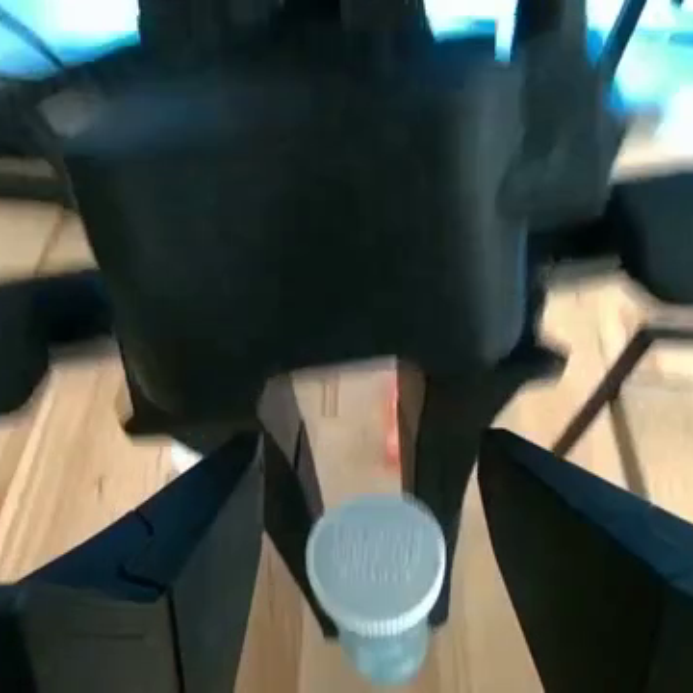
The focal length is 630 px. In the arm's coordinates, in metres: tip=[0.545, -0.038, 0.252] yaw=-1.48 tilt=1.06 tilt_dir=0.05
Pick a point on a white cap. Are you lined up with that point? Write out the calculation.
White cap: pixel (376, 547)
Going straight down, the gripper lands at: (366, 509)
Error right in the picture ≈ 0.002 m
Error up in the picture ≈ -0.008 m
Picture right, in the arm's axes = (cos(yaw), sin(yaw)) = (cos(-1.48), sin(-1.48)) = (0.091, -0.996)
Picture up, in the arm's axes = (-sin(yaw), cos(yaw)) = (0.996, 0.091)
Move = error right × picture right + error up × picture up = 0.002 × (0.091, -0.996) + (-0.008) × (0.996, 0.091) = (-0.008, -0.003) m
Goal = tip + move = (0.545, -0.038) + (-0.008, -0.003) = (0.537, -0.041) m
Distance to move = √((-0.008)² + (-0.003)²) = 0.009 m
Lined up (within 0.02 m)? 0.009 < 0.02, so yes
